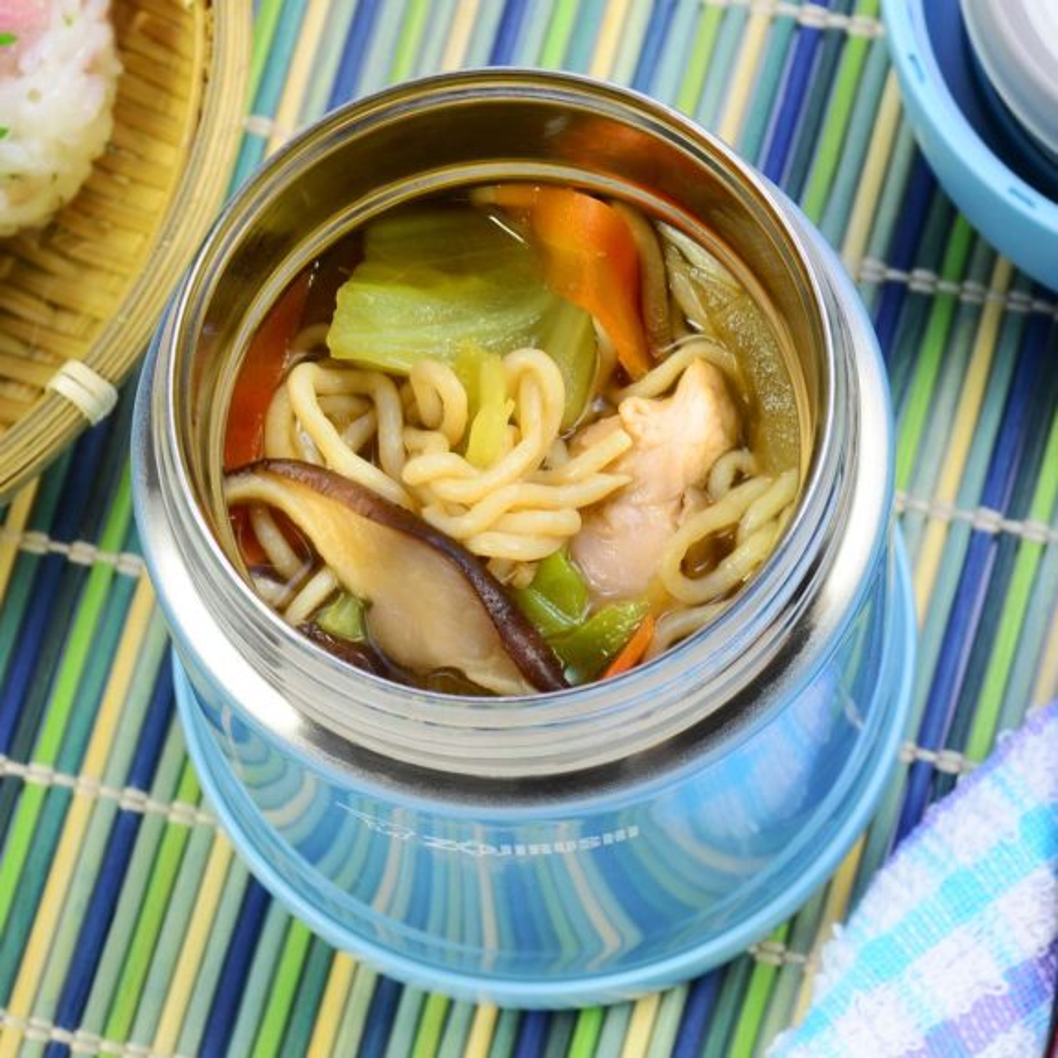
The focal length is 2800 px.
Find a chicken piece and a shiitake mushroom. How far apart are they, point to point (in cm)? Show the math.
Chicken piece: at (654, 479), depth ≈ 34.3 cm
Shiitake mushroom: at (405, 578), depth ≈ 33.4 cm
Gap across the image ≈ 3.2 cm
Depth gap = 34.3 - 33.4 = 0.9 cm
Total distance = √(gap across the image² + depth gap²) = √(3.2² + 0.9²) = 3.3 cm
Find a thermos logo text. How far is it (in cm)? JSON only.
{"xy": [501, 847], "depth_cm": 33.7}
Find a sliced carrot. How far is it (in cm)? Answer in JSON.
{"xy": [262, 376], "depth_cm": 34.8}
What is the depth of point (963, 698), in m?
0.411
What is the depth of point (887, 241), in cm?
42.2
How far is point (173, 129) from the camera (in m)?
0.416
